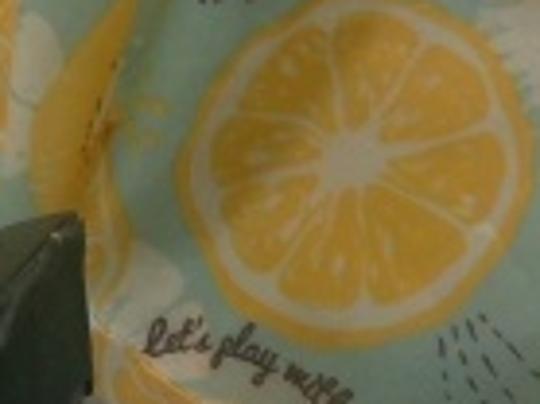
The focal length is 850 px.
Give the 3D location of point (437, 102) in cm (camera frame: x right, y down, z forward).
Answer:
(2.5, -1.5, 12.3)

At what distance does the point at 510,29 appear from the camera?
120 mm

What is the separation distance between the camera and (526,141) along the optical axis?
0.12m

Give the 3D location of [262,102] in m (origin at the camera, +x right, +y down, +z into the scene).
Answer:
(-0.001, -0.015, 0.129)

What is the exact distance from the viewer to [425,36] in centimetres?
12.3

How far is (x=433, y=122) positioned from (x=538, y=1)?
23 millimetres

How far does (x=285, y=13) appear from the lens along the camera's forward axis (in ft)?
0.41

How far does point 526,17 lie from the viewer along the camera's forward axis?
11.9 cm

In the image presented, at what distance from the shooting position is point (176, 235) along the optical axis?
0.13 meters

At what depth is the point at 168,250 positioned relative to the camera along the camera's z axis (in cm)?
13.4

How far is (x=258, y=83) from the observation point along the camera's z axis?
128mm

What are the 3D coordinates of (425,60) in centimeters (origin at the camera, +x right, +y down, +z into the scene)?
(2.3, -2.1, 12.3)

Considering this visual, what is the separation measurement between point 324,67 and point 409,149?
0.02m

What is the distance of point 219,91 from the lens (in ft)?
0.42
